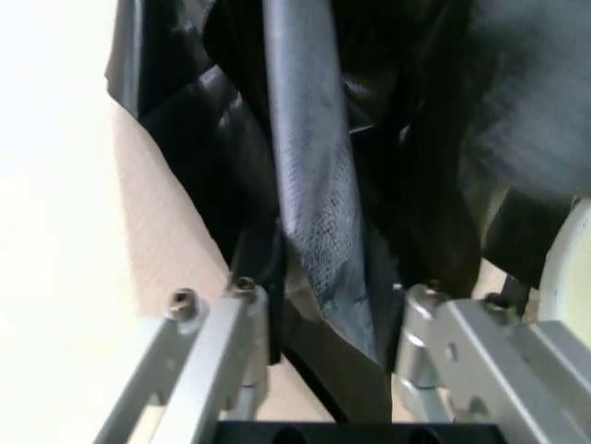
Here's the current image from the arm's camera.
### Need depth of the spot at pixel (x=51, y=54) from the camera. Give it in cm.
18.5cm.

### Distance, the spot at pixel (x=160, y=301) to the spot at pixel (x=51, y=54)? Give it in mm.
136mm.

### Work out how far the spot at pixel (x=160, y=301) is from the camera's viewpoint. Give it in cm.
21.1cm.

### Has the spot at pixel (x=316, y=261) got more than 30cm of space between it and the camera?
Nope.

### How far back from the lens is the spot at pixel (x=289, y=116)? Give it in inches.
4.5in.

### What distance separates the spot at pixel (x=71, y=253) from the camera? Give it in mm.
186mm.

